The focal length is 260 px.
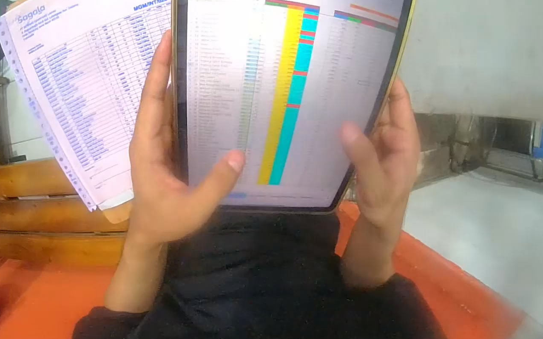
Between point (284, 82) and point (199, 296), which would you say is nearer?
point (284, 82)

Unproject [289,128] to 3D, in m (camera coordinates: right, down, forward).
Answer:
(0.014, -0.032, 0.205)

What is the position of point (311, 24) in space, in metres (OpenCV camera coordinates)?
(0.030, -0.093, 0.151)

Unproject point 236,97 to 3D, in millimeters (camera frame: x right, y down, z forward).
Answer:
(-24, -51, 181)

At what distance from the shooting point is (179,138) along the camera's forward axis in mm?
197

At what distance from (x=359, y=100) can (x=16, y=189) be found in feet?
2.637

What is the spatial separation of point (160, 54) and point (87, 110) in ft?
0.562

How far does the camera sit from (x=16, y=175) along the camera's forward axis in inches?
17.44

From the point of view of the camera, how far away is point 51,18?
168mm

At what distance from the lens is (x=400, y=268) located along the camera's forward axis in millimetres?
581

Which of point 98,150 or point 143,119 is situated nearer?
point 143,119

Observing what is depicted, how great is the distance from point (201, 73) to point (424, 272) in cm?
64.6

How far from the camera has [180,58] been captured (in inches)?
6.05

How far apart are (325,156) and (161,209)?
144 mm

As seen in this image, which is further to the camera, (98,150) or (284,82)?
(98,150)

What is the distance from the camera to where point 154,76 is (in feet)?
0.500

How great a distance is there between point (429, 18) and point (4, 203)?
1255mm

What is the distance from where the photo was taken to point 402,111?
0.194 meters

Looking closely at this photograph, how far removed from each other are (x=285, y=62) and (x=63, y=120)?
0.261 meters

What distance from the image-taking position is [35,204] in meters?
0.505

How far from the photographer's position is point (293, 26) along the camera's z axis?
0.151 meters
